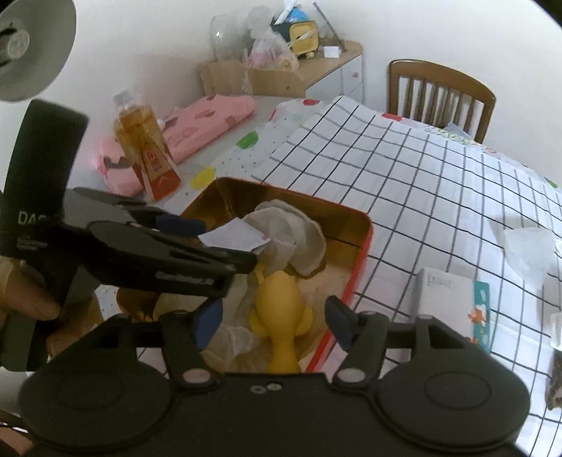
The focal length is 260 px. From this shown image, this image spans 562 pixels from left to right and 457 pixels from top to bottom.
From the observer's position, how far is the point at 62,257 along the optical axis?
99 mm

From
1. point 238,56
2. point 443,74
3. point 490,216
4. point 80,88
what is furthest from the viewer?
point 443,74

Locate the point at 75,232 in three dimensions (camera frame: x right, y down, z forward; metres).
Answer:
(-0.096, -0.003, 0.098)

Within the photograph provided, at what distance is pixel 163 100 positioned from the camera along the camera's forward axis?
620mm

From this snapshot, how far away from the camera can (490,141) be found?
807mm

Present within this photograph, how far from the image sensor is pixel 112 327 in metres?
0.074

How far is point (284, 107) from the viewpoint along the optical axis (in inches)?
20.01

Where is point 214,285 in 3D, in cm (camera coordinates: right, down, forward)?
(-3.4, 2.5, 14.0)

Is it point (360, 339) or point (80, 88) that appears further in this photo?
point (80, 88)

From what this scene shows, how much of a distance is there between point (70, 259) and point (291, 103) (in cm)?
54.6

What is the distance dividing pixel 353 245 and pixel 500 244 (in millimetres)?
210

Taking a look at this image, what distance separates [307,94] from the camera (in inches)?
23.09

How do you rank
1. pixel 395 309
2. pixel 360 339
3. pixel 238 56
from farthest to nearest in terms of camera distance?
pixel 238 56
pixel 395 309
pixel 360 339

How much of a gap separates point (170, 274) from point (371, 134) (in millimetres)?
425

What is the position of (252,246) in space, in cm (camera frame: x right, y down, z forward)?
(-2.0, 0.6, 23.5)

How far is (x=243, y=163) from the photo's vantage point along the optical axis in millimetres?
417

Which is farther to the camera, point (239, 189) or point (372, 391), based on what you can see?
point (239, 189)

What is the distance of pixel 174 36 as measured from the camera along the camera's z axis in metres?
0.537

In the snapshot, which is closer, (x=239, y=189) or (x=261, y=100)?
(x=239, y=189)

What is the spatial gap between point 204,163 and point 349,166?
24.5cm

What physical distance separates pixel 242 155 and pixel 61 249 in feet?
1.216

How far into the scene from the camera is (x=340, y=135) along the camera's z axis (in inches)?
16.67

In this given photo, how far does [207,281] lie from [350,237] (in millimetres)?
169
